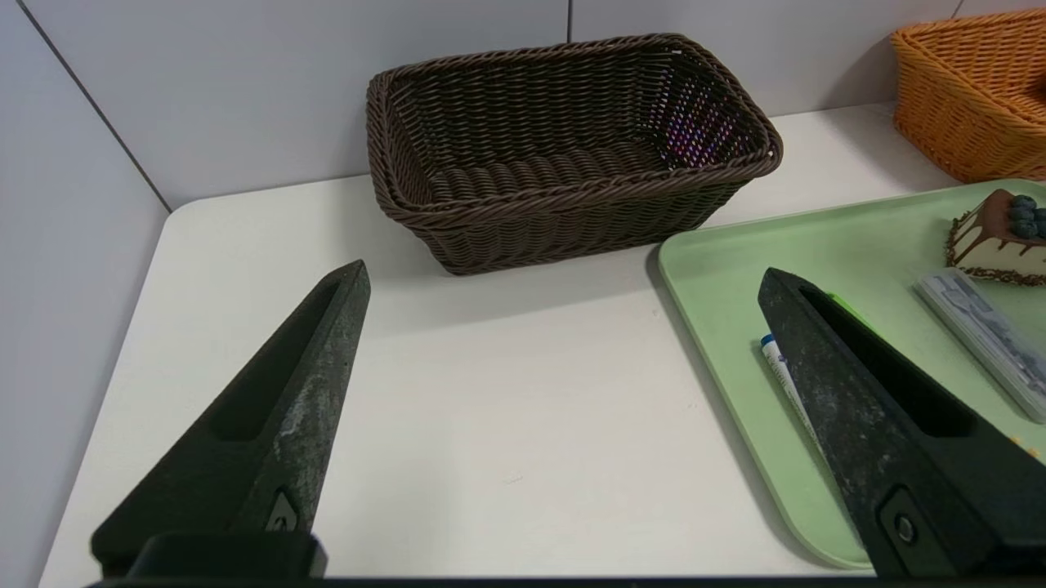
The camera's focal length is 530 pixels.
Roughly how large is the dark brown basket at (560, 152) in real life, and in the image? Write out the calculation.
True span ~ 29.9 cm
Edge pixels: (373, 178), (766, 118)
Span in pixels = sqrt((766 - 373)**2 + (178 - 118)**2) = 398 px
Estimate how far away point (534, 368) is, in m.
0.38
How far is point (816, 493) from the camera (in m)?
0.31
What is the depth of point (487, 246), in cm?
39.8
